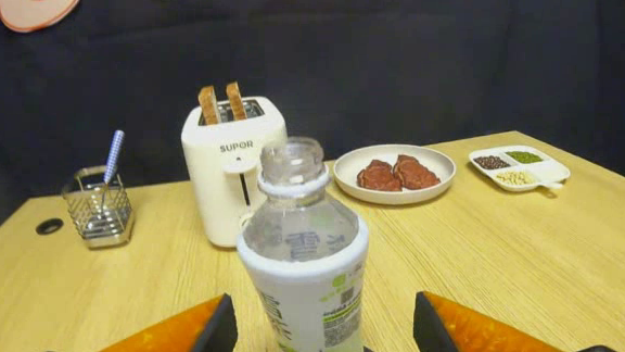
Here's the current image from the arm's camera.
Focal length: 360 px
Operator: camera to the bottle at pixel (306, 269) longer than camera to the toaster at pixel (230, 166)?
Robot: No.
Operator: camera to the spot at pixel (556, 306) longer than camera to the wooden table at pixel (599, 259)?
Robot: No.
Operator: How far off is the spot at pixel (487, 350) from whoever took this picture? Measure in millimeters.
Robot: 94
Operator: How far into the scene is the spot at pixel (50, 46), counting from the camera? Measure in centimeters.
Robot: 50.4
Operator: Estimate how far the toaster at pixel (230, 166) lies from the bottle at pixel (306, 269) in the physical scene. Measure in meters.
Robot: 0.267
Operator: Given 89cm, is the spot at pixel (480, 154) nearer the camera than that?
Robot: Yes.
